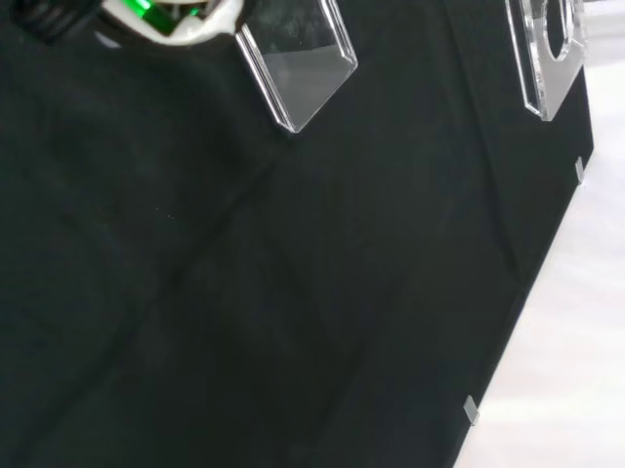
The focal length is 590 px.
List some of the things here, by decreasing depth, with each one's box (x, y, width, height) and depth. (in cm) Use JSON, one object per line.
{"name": "clear acrylic stand", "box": [236, 0, 121, 134], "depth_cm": 43.4}
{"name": "clear acrylic stand", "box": [506, 0, 81, 121], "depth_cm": 31.8}

